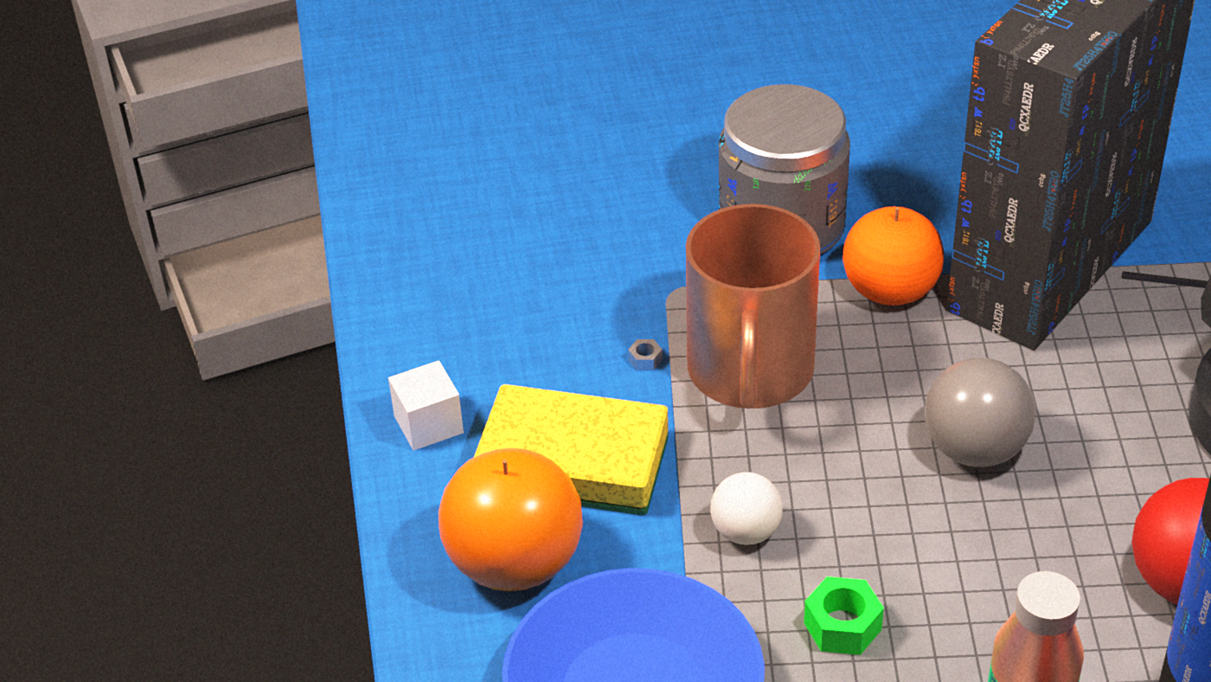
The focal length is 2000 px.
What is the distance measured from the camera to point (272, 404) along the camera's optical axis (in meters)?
2.514

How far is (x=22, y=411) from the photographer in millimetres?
2521

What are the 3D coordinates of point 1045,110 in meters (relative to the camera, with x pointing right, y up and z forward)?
(0.260, 0.136, 1.182)

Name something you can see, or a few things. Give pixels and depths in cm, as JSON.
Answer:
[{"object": "ball", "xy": [980, 412], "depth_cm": 118.6}]

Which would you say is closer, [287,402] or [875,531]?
[875,531]

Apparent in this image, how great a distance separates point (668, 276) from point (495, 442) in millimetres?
214

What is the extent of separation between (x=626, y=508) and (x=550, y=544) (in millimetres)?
92

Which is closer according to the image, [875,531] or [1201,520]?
[1201,520]

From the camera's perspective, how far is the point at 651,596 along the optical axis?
3.759 feet

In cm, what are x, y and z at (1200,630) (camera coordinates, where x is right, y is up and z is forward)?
(30.4, -14.8, 102.0)

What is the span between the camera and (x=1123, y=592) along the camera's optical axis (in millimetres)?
1156

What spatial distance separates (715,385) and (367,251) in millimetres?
287

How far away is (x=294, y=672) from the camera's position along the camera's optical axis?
7.235ft

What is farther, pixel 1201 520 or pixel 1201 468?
pixel 1201 468

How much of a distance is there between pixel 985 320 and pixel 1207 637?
346 millimetres

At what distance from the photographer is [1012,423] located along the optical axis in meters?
1.189

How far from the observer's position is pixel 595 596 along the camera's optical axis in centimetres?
114.5

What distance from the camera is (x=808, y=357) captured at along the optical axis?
1.272m
